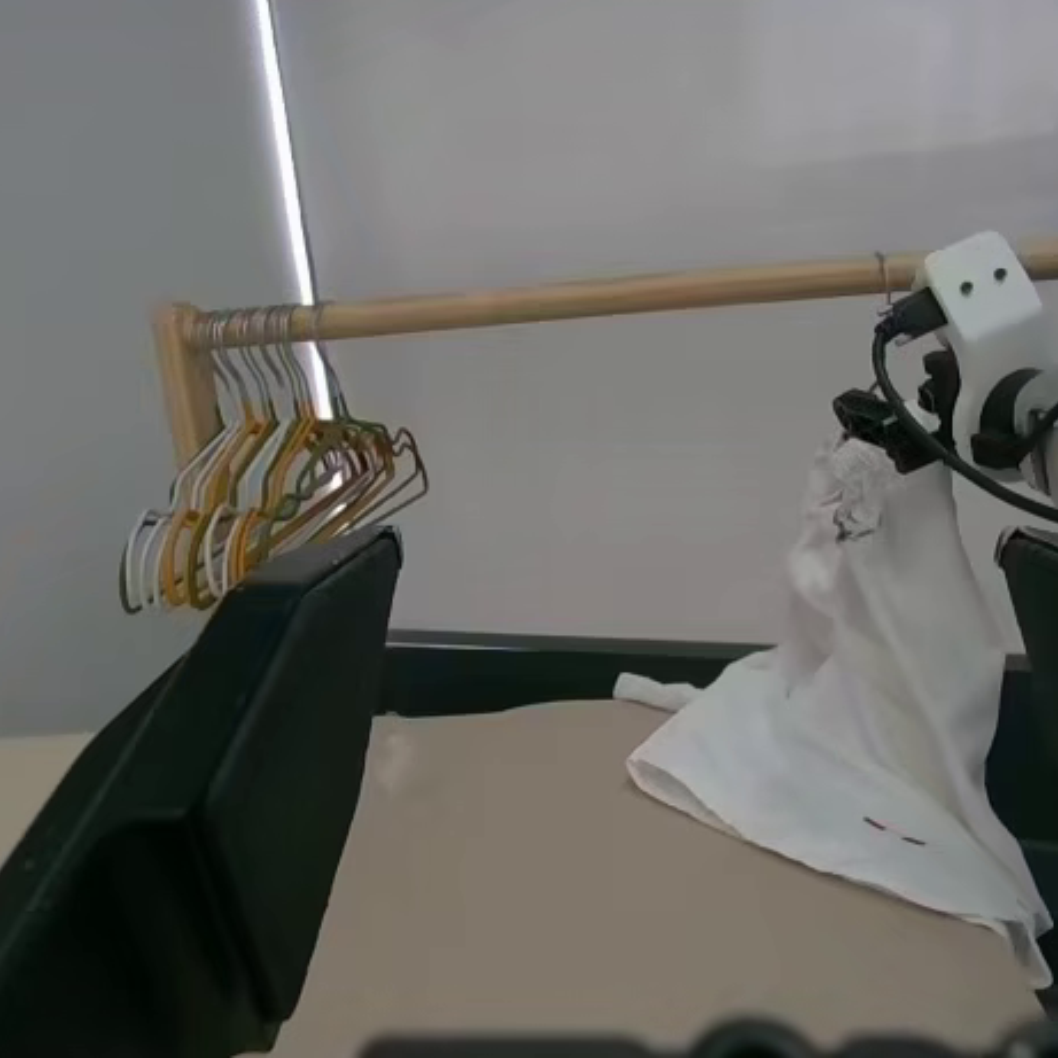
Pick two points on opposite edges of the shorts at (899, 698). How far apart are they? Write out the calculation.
Actual size ~ 19.0 cm
Endpoints: (816, 868), (967, 561)
Size in the image = sqrt((967 - 816)**2 + (868 - 561)**2) = 342 px
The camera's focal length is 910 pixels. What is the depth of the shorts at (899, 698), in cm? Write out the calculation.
Distance = focal length * actual size / size in the image = 910 * 19.0 / 342 = 50.6 cm
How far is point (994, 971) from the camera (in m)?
0.40
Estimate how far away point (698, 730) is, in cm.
61.0
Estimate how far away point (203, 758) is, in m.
0.06
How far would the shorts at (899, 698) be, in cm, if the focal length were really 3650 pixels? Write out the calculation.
Distance = focal length * actual size / size in the image = 3650 * 19.0 / 342 = 202.8 cm
